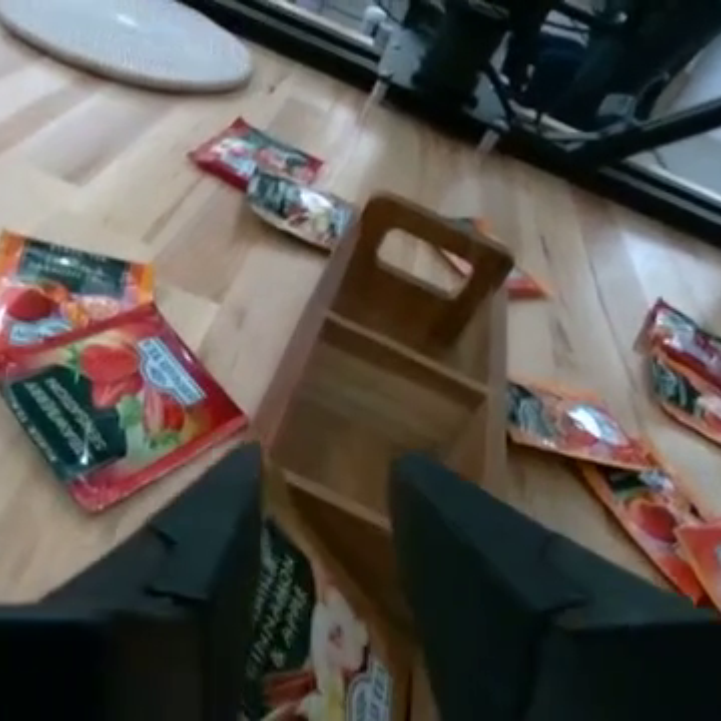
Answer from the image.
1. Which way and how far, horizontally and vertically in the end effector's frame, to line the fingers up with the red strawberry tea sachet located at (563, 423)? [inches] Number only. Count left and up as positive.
[-4.7, -2.8]
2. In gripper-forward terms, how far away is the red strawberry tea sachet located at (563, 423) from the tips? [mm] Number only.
177
